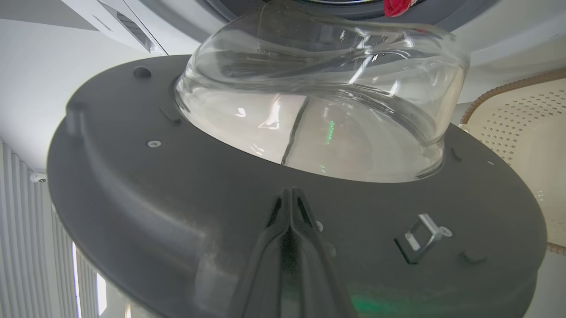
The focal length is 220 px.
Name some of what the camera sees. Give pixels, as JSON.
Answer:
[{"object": "metal latch hook", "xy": [422, 236]}]

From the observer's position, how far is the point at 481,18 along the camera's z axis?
0.787 feet
